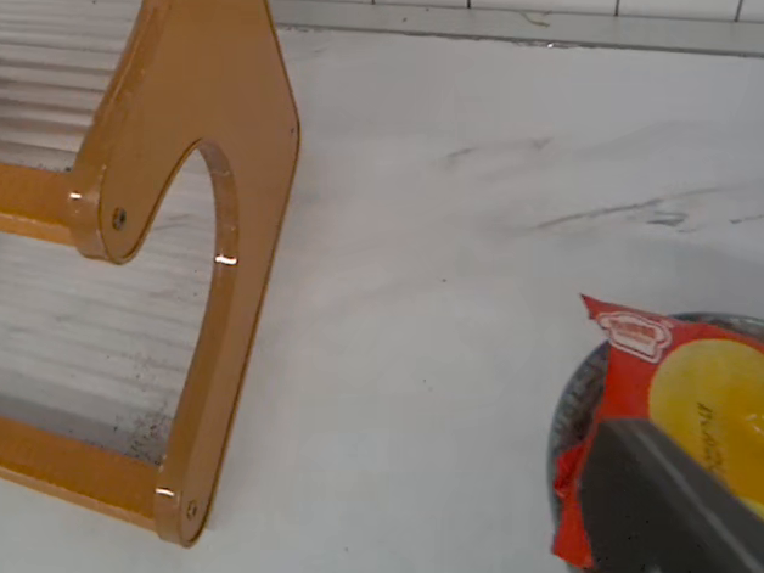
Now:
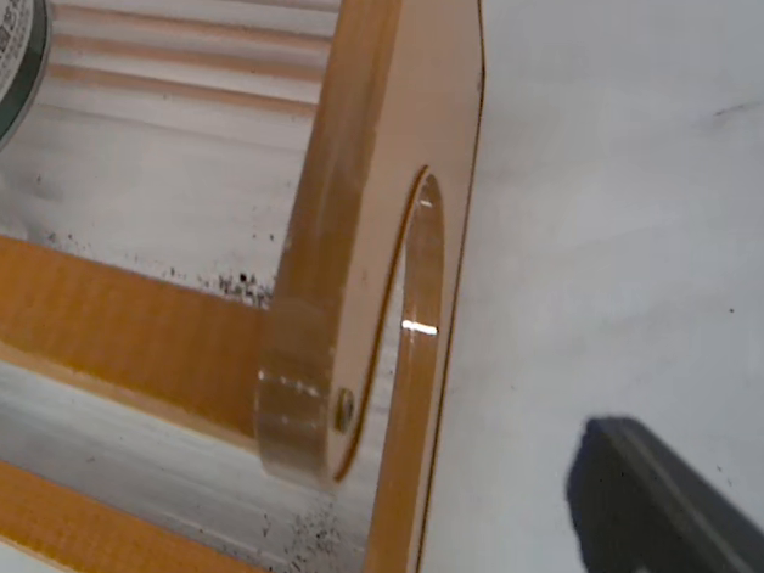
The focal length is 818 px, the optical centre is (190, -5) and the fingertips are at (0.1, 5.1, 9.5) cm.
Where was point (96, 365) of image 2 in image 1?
out of view
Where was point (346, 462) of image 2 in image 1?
[123, 257]
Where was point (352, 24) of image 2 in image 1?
[142, 22]
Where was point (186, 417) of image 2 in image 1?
[36, 222]
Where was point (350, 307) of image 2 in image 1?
[122, 163]
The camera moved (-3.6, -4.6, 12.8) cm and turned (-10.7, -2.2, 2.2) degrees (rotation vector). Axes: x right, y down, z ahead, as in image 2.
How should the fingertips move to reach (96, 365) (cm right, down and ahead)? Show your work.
Same point in image 1: out of view, so can't triangulate
Depth ≈ 14.4 cm
Right of the camera ≈ -1.6 cm
Down from the camera ≈ 6.1 cm
Offset = (right, down, depth) − fingertips = (-1.6, 6.1, 14.4) − (0.1, 5.1, 9.5) = (-1.7, 1.0, 4.9) cm
If I closed now, would that point be between the fingertips? no
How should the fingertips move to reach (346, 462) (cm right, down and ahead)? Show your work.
Same point in image 1: (123, 257)
Lens distortion: small
Without the rotation = (123, 257) rotated by (10.7, 2.2, -2.2) degrees = (163, 98)
Parallax in y = 98 − 462 = -364 px
Pixels from centre = 98 − (-5) = 103 px
Depth = (focal length × move down − pixels from centre × move ahead) ÷ parallax = (818 × (-4.6) − 103 × 12.8) ÷ (-364) = (-3762.8 − 1318.4) ÷ (-364) = -5081.2 ÷ (-364) = 14.0 cm
Right of the camera ≈ 2.7 cm
Down from the camera ≈ 7.5 cm
Offset = (right, down, depth) − fingertips = (2.7, 7.5, 14.0) − (0.1, 5.1, 9.5) = (2.6, 2.4, 4.5) cm
If I closed now, would that point be between the fingertips? no
